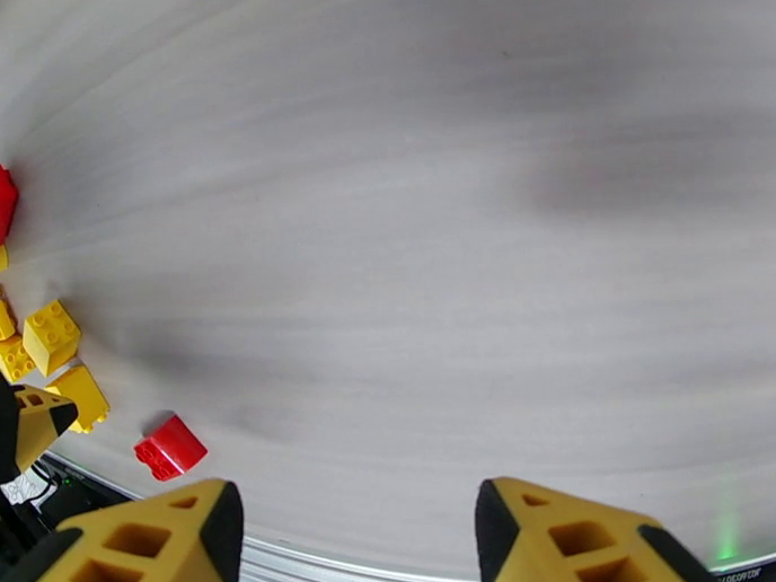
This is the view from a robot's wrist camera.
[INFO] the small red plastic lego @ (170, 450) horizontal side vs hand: left
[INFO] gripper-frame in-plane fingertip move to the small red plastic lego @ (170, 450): left 0.122 meters; down 0.132 meters
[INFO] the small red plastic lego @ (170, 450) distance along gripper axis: 0.121 meters
